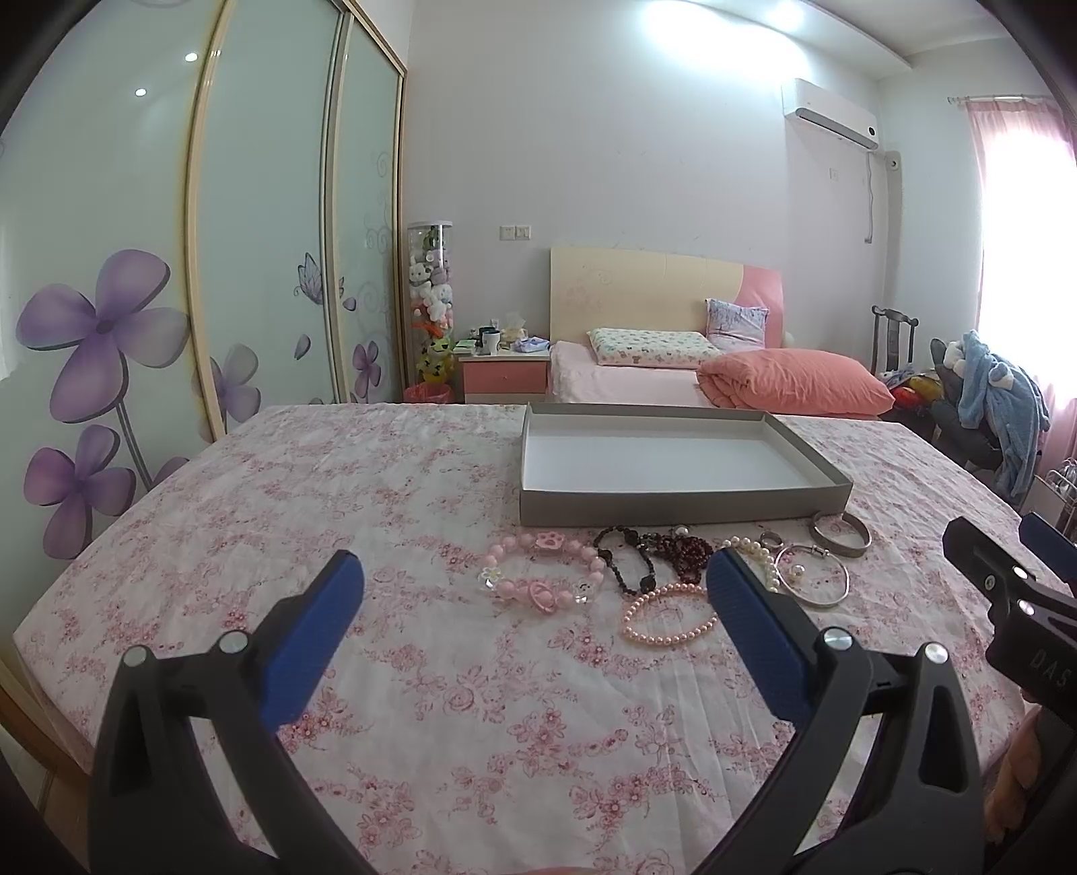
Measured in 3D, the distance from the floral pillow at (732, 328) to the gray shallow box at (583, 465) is 2153 mm.
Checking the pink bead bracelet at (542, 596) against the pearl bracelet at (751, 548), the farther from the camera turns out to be the pearl bracelet.
